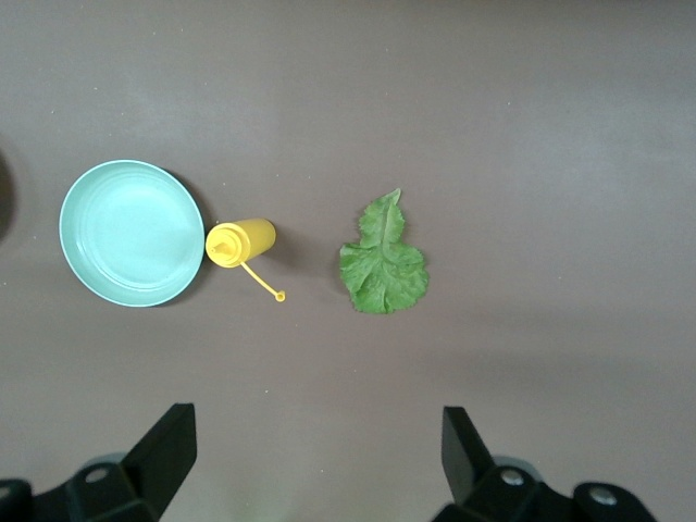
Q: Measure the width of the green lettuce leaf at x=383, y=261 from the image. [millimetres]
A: Approximately 102 millimetres.
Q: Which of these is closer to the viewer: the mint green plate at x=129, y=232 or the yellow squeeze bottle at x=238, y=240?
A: The yellow squeeze bottle.
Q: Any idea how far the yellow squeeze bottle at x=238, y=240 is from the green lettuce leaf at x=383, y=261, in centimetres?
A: Approximately 21.1 centimetres.
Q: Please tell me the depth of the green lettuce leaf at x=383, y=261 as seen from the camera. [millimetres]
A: Approximately 571 millimetres.
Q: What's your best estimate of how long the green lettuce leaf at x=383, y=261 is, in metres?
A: Approximately 0.143 metres.
